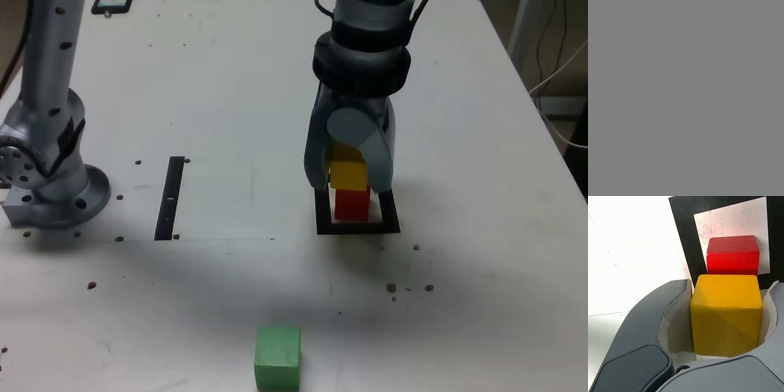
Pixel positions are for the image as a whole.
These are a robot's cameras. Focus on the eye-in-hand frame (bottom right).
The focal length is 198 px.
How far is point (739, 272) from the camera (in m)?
0.15
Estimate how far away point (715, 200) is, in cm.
16.7
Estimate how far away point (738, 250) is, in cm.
15.1
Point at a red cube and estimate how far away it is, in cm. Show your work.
Location: (732, 254)
Edges: (706, 254), (760, 255)
Size in pixels = √((760 - 706)² + (255 - 254)²) = 54 px
Real size ≈ 4.0 cm
Distance from the camera = focal length · real size / size in pixels = 198 · 4.0 / 54 = 14.7 cm
